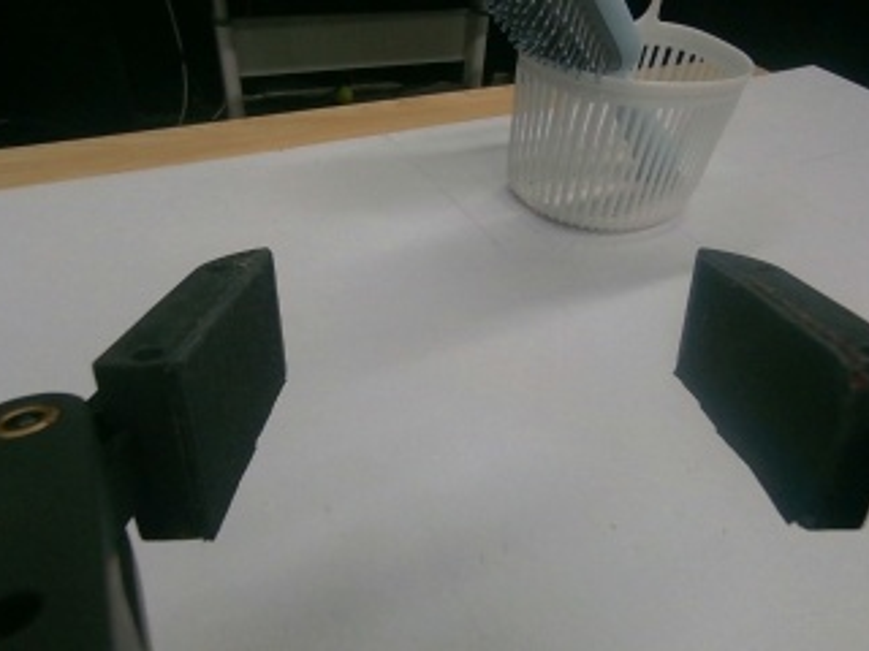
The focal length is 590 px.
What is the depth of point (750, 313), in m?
0.091
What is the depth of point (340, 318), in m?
0.285
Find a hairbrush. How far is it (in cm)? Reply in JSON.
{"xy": [571, 31], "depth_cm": 27.6}
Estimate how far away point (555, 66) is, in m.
0.301
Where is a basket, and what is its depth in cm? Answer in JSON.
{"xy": [628, 128], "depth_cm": 31.3}
